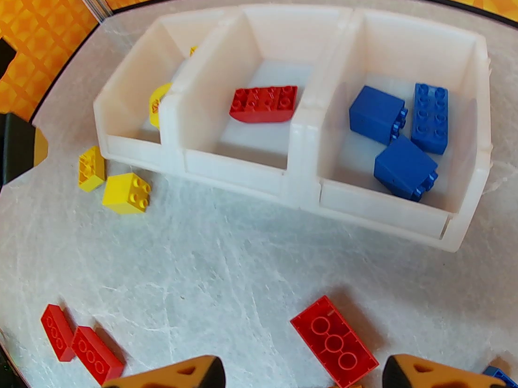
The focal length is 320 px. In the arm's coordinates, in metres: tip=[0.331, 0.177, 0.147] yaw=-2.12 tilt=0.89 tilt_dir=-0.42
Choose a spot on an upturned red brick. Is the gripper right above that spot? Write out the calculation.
Upturned red brick: pixel (333, 342)
Spot straight below the gripper: (327, 345)
Error right in the picture ~ 0.005 m
Error up in the picture ~ 0.002 m
Picture right, in the arm's axes = (cos(yaw), sin(yaw)) = (cos(-2.12), sin(-2.12)) = (-0.522, -0.853)
Picture up, in the arm's axes = (-sin(yaw), cos(yaw)) = (0.853, -0.522)
Move = error right * picture right + error up * picture up = 0.005 * (-0.522, -0.853) + 0.002 * (0.853, -0.522) = (-0.001, -0.005) m
New position = tip + move = (0.331, 0.177) + (-0.001, -0.005) = (0.330, 0.172) m
Distance to move = sqrt((-0.001)**2 + (-0.005)**2) = 0.005 m
Lined up (within 0.02 m)? 0.005 < 0.02, so yes
